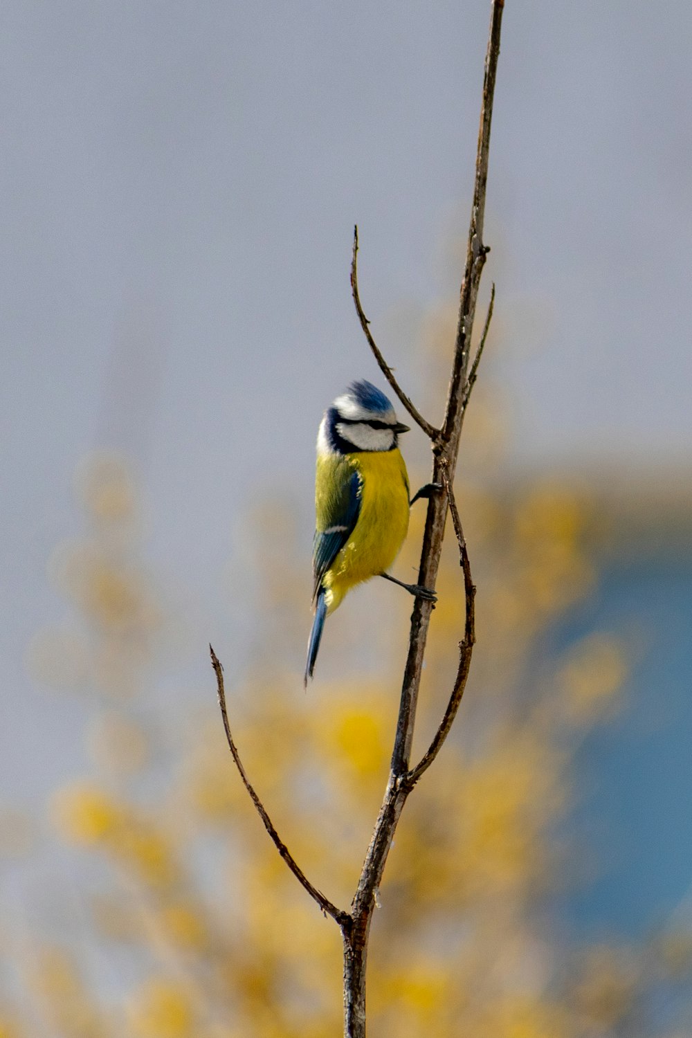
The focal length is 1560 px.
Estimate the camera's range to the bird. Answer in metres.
0.537
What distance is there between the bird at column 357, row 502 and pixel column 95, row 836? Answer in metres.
0.240
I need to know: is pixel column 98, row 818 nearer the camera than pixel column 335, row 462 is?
Nope.
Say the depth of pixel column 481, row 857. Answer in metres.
0.721
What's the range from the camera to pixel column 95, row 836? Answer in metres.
0.690
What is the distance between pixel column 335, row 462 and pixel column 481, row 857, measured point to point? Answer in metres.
0.253
